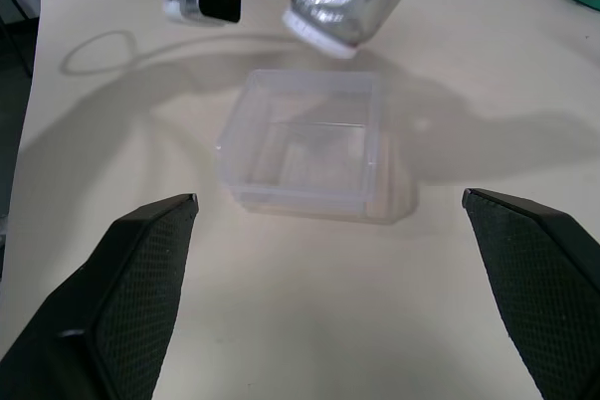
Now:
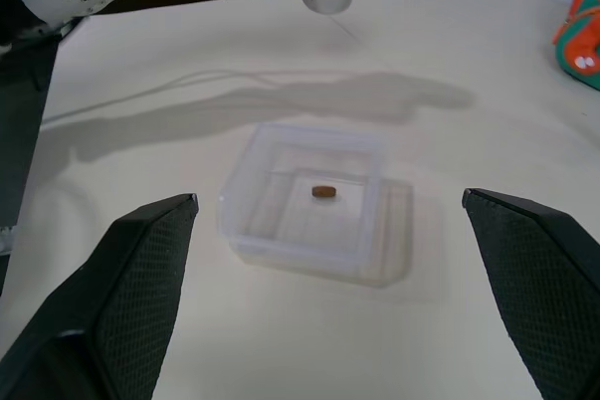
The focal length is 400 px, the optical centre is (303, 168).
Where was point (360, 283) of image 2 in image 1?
[367, 221]
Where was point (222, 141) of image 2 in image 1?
[215, 94]
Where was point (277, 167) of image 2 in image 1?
[274, 115]
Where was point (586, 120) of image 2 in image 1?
[591, 45]
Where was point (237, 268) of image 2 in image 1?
[241, 216]
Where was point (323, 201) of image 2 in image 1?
[325, 144]
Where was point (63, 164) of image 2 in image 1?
[55, 129]
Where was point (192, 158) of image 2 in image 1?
[186, 113]
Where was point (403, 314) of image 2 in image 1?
[411, 248]
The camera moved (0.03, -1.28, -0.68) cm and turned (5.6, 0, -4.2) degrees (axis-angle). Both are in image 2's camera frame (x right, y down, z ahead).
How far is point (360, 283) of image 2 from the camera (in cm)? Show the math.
Same point in image 1: (367, 221)
Lens distortion: small
Corrected for the turn = (367, 221) rotated by (-5.6, 0, 4.2) degrees = (363, 266)
Parallax in y = 266 - 283 = -17 px
Pixels from centre = 266 - 168 = 98 px
Depth = (focal length * move down - pixels from centre * move ahead) / parallax = (400 * (-1.28) - 98 * (-0.68)) / (-17) = (-512 - (-66.64)) / (-17) = -445.36 / (-17) = 26.2 cm
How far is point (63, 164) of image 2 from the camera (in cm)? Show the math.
Same point in image 1: (55, 129)
Lens distortion: small
Corrected for the turn = (55, 129) rotated by (-5.6, 0, 4.2) degrees = (59, 150)
Parallax in y = 150 - 164 = -14 px
Pixels from centre = 150 - 168 = -18 px
Depth = (focal length * move down - pixels from centre * move ahead) / parallax = (400 * (-1.28) - (-18) * (-0.68)) / (-14) = (-512 - 12.24) / (-14) = -524.24 / (-14) = 37.4 cm
